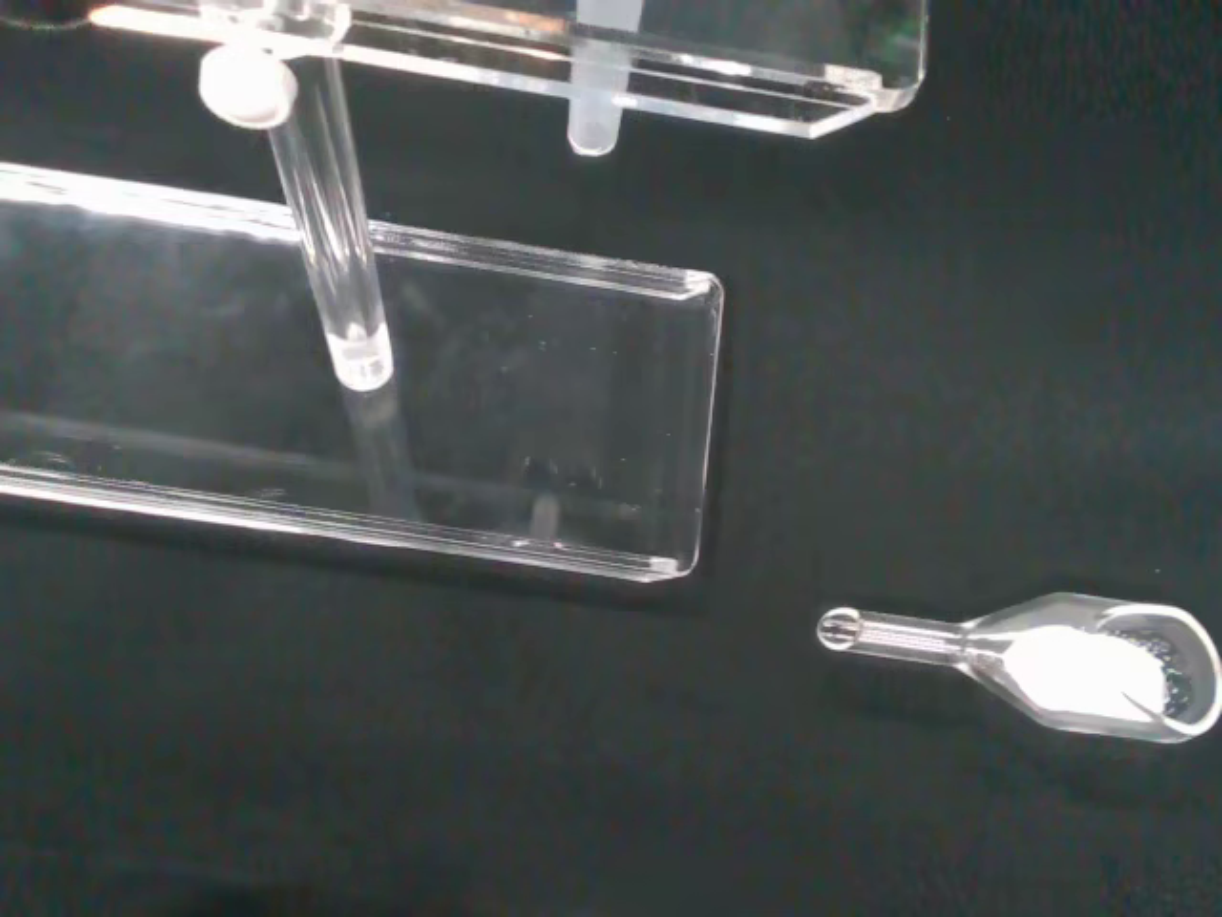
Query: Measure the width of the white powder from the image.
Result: 2.1 centimetres
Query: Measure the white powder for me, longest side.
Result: 4.4 centimetres
